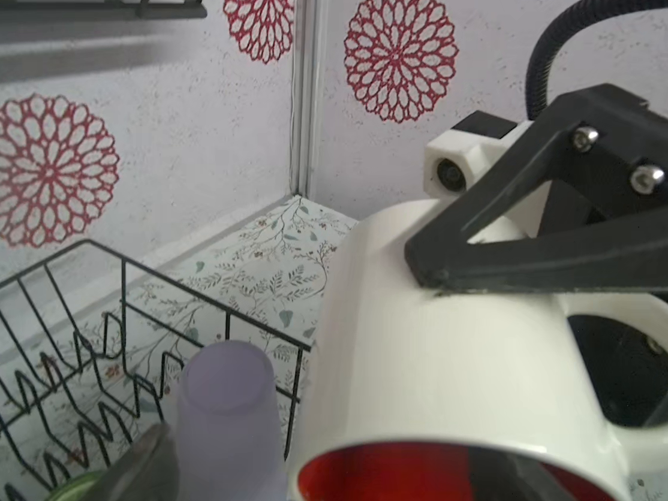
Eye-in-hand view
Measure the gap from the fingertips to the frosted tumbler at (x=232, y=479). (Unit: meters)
Distance from the claw tips to the frosted tumbler at (x=232, y=479) is estimated at 0.206 m.
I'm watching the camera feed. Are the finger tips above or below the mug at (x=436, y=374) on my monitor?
In the photo, the finger tips are below the mug at (x=436, y=374).
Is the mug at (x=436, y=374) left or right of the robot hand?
For alignment with the mug at (x=436, y=374), the direction of travel is right.
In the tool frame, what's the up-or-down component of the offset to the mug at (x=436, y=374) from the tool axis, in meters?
The gripper's vertical error to the mug at (x=436, y=374), expressed in its own frame, is 0.020 m up.
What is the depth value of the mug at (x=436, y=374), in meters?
The distance from the camera to the mug at (x=436, y=374) is 0.087 m.
